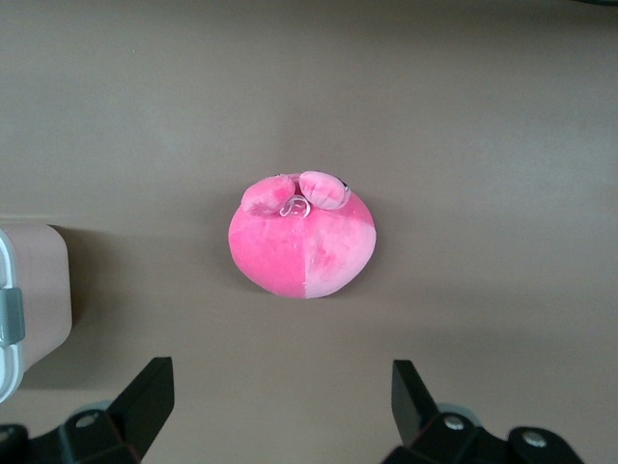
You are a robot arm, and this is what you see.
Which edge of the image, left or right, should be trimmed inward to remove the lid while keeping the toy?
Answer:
left
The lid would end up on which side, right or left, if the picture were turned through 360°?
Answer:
left
